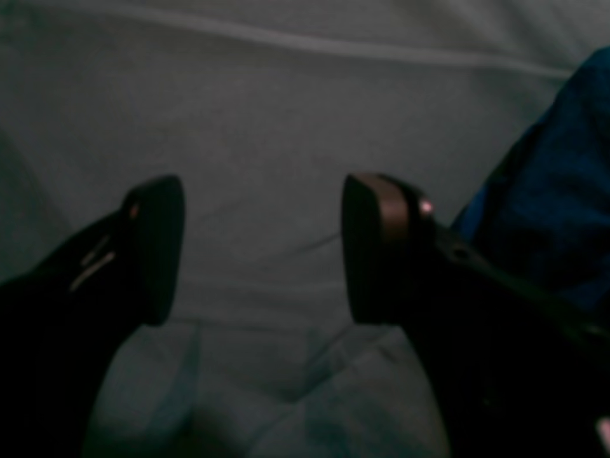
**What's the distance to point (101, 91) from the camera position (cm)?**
Maybe 17.0 cm.

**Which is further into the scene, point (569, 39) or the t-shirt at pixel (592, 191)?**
That's point (569, 39).

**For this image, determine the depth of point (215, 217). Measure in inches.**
7.0 in, roughly.

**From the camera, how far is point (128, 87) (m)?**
Looks like 0.173 m.

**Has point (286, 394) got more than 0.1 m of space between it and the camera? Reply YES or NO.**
YES

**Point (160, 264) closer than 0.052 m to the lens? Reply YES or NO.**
NO

